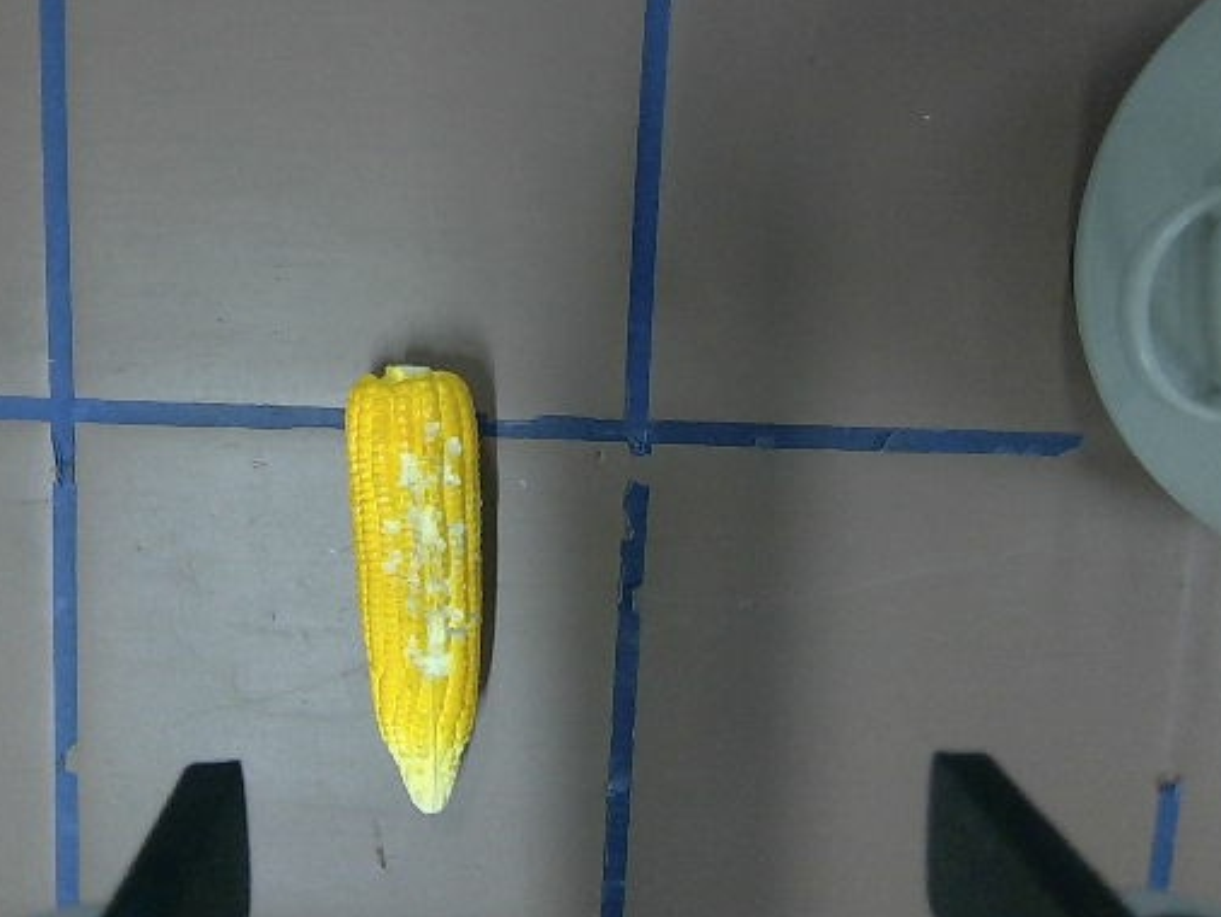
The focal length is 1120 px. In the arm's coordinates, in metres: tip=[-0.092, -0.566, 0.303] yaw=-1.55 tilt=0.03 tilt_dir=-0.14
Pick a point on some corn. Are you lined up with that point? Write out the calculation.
Corn: at (413, 440)
Spot straight below the gripper: (524, 459)
Error right in the picture ~ -0.042 m
Error up in the picture ~ 0.016 m
Picture right, in the arm's axes = (cos(yaw), sin(yaw)) = (cos(-1.55), sin(-1.55)) = (0.021, -1.000)
Picture up, in the arm's axes = (-sin(yaw), cos(yaw)) = (1.000, 0.021)
Move = error right * picture right + error up * picture up = -0.042 * (0.021, -1.000) + 0.016 * (1.000, 0.021) = (0.015, 0.042) m
Goal = tip + move = (-0.092, -0.566) + (0.015, 0.042) = (-0.077, -0.524) m
Distance to move = sqrt(0.015**2 + 0.042**2) = 0.045 m
Lined up (within 0.02 m)? 0.045 >= 0.02, so no
